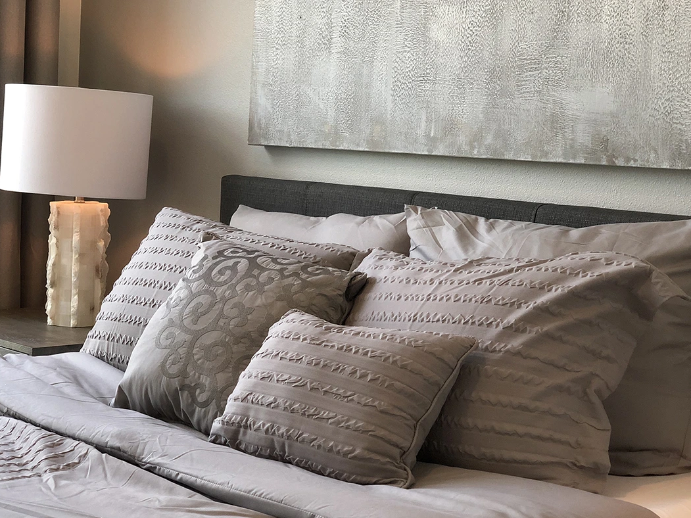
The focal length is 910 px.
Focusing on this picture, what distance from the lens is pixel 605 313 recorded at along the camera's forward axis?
1.62m

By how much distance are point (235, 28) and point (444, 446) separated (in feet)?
6.23

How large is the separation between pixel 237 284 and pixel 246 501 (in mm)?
569

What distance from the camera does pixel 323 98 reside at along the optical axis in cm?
269

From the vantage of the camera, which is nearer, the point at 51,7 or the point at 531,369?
the point at 531,369

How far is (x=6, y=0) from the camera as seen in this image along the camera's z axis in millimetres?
3240

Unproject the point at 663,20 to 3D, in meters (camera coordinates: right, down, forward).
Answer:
(0.69, -0.52, 2.00)

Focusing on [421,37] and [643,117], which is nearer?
[643,117]

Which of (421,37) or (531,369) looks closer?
(531,369)

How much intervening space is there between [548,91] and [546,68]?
0.18 feet

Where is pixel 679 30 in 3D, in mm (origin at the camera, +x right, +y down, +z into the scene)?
(715, -490, 1980)

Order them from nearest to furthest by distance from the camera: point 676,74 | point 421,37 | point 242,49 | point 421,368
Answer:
point 421,368 → point 676,74 → point 421,37 → point 242,49

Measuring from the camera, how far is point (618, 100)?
208 cm

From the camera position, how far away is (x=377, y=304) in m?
1.80

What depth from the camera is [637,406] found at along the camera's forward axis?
1.76 meters

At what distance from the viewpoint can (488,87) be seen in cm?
230

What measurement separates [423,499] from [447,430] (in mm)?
249

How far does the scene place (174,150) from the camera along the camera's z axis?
3.30m

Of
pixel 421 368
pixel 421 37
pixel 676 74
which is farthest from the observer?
pixel 421 37

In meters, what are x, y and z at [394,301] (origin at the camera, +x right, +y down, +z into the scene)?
(0.09, 0.08, 1.78)

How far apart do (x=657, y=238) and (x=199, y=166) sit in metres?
1.79

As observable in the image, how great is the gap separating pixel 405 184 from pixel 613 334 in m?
1.04

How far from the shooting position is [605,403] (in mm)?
1761
